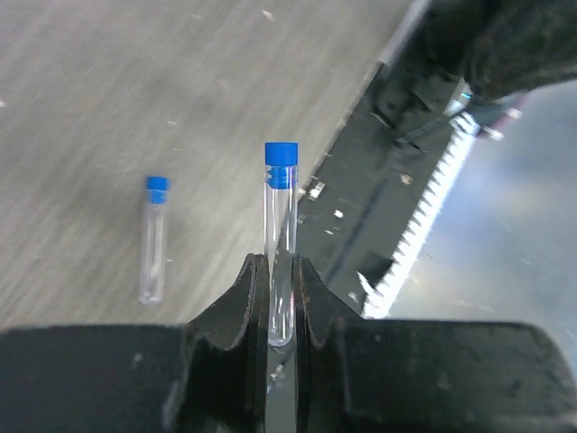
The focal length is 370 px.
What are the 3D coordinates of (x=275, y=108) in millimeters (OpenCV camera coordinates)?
(-9, -82, 276)

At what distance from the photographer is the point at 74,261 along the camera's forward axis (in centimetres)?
22.5

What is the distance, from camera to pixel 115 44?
0.751 ft

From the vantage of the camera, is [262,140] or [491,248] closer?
[262,140]

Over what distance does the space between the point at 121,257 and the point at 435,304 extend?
28.3 cm

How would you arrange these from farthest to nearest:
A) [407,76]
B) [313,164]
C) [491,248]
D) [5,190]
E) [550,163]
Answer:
[550,163]
[491,248]
[407,76]
[313,164]
[5,190]

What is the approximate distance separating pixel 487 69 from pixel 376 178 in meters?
0.250

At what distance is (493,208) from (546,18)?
0.364 meters

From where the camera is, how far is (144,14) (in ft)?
0.771

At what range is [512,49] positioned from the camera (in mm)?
67

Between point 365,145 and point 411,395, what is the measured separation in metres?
0.296

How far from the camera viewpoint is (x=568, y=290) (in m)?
0.441

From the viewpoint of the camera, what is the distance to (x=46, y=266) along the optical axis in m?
0.218

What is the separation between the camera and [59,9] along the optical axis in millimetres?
216

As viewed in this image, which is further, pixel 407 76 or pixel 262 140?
pixel 407 76

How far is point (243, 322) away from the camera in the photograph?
0.078m

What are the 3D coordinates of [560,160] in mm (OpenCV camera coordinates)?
(323, -66, 428)

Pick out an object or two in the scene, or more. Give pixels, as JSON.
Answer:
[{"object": "thin clear blue-capped tube", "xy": [280, 224]}]
